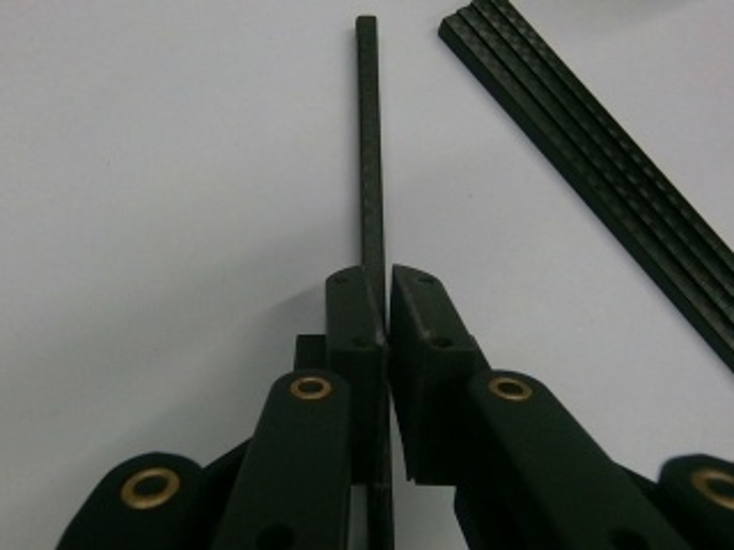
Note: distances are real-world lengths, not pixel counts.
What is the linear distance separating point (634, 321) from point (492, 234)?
0.041m

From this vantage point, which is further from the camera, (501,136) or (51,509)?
(501,136)

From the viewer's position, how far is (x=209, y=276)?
0.373ft

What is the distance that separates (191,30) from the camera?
140mm

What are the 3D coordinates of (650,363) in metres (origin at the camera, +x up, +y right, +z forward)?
(-0.022, 0.069, 0.125)

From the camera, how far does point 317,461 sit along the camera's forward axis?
0.183 ft

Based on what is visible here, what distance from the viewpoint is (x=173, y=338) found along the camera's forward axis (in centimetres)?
10.7

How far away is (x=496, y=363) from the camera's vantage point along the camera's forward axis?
0.388ft

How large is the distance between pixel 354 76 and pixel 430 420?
0.343 feet

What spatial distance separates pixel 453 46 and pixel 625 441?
0.118 meters

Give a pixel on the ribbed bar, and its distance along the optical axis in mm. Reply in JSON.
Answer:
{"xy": [641, 195], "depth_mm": 140}

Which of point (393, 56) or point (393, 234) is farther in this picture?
point (393, 56)

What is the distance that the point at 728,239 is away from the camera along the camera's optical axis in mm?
144

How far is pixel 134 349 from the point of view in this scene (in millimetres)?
105

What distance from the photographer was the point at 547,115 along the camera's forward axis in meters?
0.145

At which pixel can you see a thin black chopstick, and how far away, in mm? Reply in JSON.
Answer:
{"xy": [370, 138], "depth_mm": 133}

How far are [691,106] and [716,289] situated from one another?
0.065m

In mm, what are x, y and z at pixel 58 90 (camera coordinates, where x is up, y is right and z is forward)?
(49, -81, 125)
